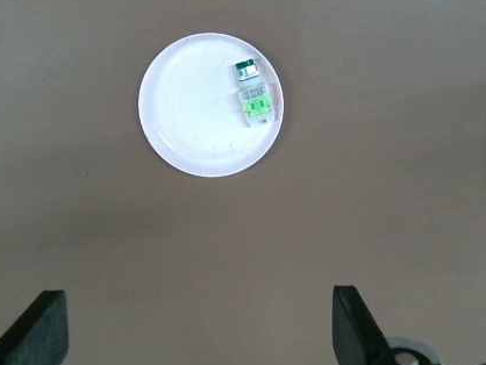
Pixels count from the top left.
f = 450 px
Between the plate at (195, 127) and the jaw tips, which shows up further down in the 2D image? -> The jaw tips
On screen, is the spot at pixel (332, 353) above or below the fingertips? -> Below
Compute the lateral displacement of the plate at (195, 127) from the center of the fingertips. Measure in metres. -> 0.037 metres left
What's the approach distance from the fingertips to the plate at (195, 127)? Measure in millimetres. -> Approximately 429 millimetres
